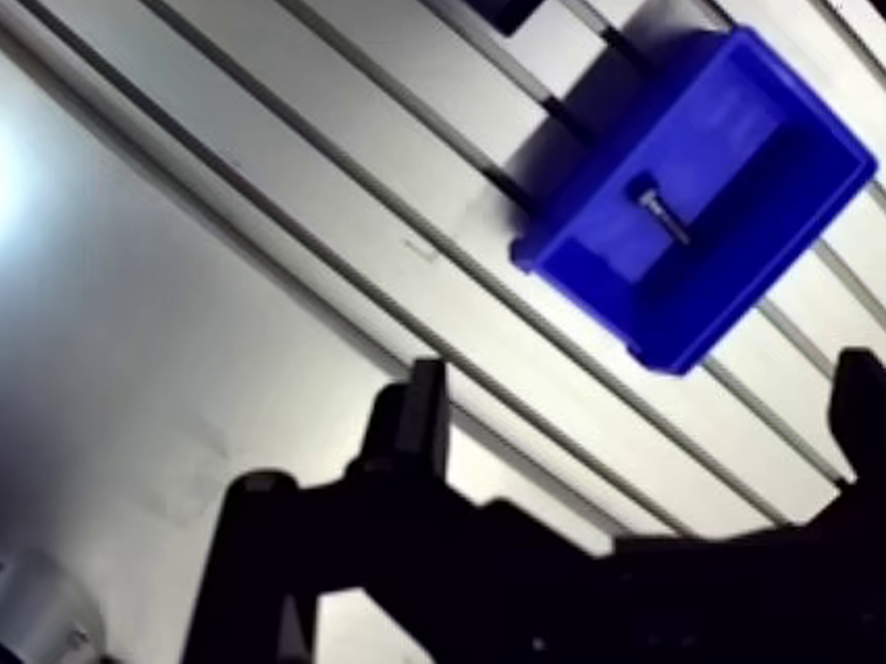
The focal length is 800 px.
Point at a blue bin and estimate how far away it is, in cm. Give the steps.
Position in the image: (728, 138)
Edges: (613, 129), (779, 274)
Size in pixels = √((779 − 613)² + (274 − 129)²) = 220 px
Real size ≈ 11.2 cm
Depth = focal length × real size ÷ size in pixels = 800 × 11.2 ÷ 220 = 40.7 cm
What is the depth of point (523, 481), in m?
0.494
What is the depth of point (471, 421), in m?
0.486
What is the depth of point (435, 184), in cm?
44.3
